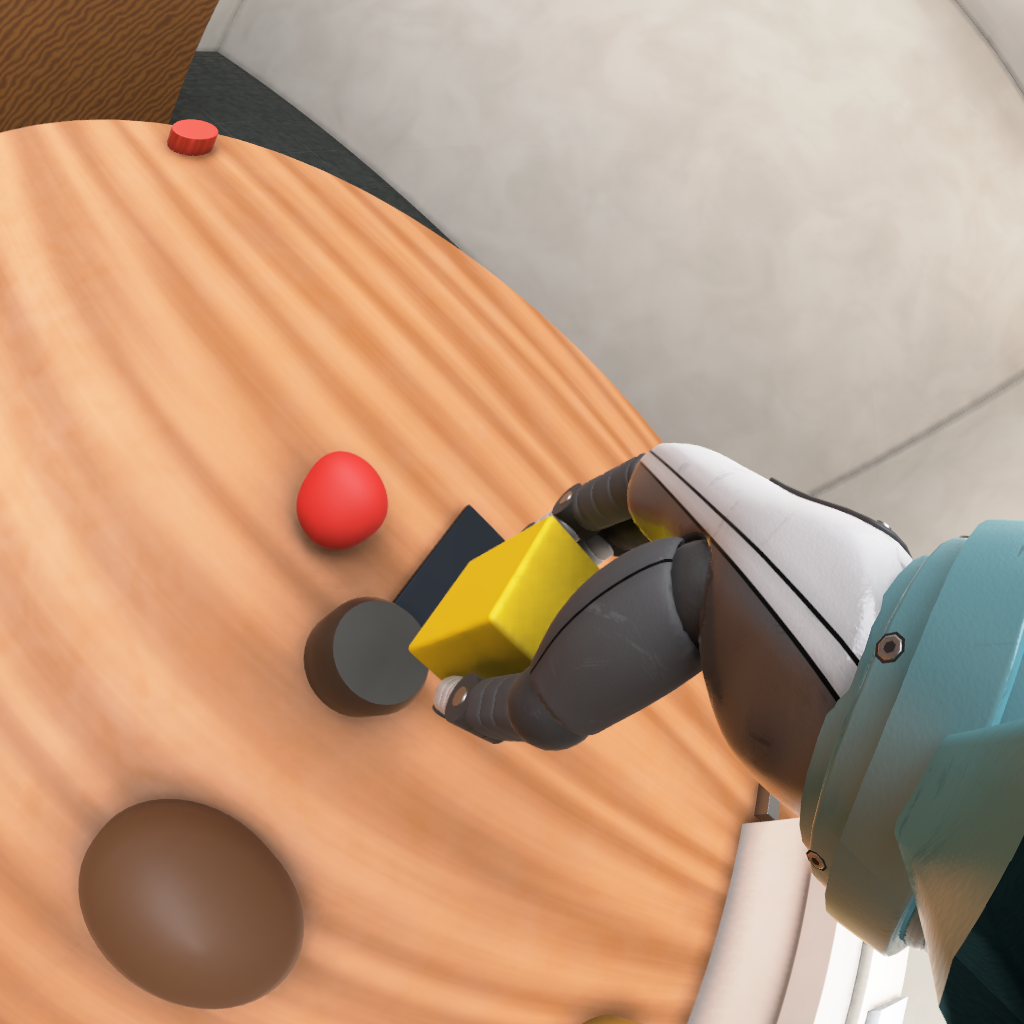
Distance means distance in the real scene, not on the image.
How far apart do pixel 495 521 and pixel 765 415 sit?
7.058ft

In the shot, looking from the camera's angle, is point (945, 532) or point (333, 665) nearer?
point (333, 665)

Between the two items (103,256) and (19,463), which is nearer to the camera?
(19,463)

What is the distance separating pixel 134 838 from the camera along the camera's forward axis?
0.113m

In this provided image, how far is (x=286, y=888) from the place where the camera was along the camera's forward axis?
0.482ft

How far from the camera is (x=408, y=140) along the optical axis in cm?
183.1

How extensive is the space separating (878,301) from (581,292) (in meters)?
1.424

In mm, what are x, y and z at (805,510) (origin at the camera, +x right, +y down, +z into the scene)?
(49, 0, 68)

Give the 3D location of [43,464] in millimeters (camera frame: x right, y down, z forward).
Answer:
(-263, -27, 167)

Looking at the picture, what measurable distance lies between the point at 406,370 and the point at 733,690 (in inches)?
14.91

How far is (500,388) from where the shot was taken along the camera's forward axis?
18.24 inches

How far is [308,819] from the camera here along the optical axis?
19.6 centimetres

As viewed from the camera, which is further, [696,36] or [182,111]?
[182,111]

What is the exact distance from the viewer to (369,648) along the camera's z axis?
0.226 metres

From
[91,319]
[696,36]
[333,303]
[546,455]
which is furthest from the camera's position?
[696,36]

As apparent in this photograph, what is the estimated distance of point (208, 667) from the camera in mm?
199

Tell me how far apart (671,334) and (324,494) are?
2.140 m

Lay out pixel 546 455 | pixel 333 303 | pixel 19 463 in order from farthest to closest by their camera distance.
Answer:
pixel 546 455
pixel 333 303
pixel 19 463

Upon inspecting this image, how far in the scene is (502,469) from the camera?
1.354 ft

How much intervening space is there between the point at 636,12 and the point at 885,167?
1.228 m

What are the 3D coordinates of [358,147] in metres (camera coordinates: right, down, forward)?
(-0.841, -1.997, 1.922)

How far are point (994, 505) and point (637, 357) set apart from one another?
70.32 inches

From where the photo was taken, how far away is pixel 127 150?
255 millimetres
